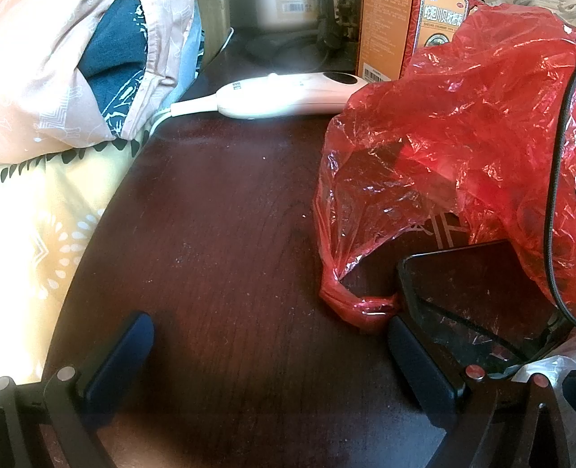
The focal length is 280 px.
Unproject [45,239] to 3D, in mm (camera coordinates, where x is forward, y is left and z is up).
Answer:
(151, 186, -4)

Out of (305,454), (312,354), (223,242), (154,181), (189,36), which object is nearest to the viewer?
(305,454)

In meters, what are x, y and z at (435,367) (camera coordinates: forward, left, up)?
(0.070, -0.047, -0.041)

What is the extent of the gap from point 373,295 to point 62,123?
0.714 feet

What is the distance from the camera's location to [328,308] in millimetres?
123

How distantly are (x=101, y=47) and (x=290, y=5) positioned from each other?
29.1cm

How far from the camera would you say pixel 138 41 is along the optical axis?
14.7cm

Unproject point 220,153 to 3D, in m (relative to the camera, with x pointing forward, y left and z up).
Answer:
(0.183, 0.046, 0.056)

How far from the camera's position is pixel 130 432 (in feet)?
0.275

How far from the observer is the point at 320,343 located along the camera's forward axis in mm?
115

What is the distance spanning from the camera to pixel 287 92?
0.195 metres

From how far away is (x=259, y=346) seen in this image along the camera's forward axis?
115 millimetres

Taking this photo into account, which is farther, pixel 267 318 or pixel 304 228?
pixel 304 228

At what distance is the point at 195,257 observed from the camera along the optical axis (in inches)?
5.42

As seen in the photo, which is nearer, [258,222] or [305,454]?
[305,454]

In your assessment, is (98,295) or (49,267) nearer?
(98,295)

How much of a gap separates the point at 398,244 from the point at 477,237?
0.178 ft

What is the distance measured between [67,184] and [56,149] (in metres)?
0.032

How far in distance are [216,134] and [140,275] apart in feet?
0.398

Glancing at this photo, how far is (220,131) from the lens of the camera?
199 millimetres

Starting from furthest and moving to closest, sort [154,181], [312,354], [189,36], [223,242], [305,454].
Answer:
[189,36] > [154,181] > [223,242] > [312,354] > [305,454]

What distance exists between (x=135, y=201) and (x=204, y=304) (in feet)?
0.284

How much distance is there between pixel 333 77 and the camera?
8.20 inches
